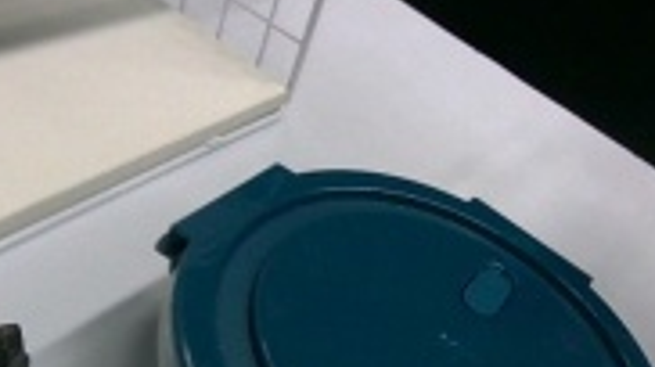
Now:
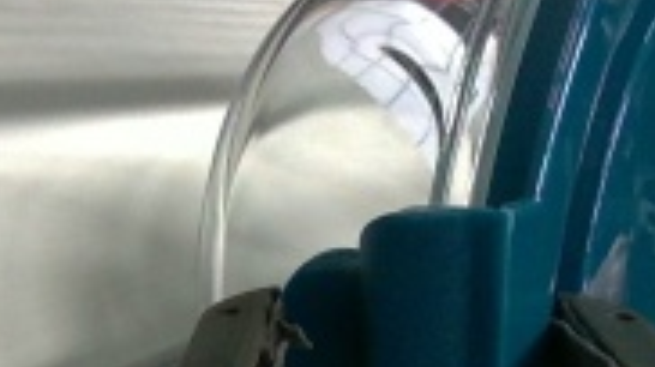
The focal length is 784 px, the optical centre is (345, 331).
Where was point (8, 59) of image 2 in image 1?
out of view
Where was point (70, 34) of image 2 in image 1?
out of view
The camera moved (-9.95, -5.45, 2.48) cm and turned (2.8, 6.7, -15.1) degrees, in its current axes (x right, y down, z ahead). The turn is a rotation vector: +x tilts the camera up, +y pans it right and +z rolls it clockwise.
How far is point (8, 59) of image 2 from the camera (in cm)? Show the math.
Same point in image 1: out of view, so can't triangulate
Estimated depth ≈ 23.0 cm
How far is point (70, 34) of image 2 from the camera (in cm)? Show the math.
Same point in image 1: out of view, so can't triangulate
Estimated depth ≈ 25.4 cm
